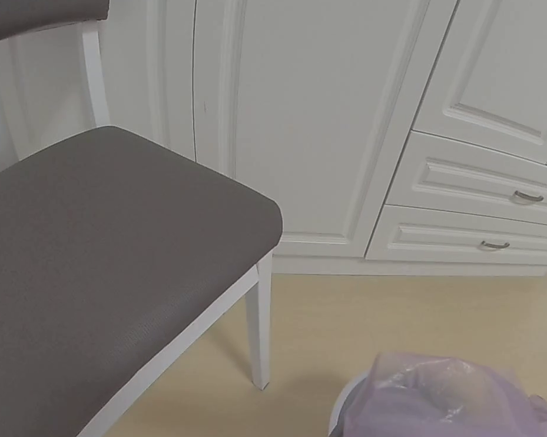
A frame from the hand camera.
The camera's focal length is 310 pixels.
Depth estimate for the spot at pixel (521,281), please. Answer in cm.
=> 83.2 centimeters.
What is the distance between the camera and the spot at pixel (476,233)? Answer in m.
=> 0.711 meters.
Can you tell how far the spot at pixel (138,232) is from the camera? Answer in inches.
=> 11.1 inches.
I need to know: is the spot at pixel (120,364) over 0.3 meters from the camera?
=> No.
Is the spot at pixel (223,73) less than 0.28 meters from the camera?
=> No.
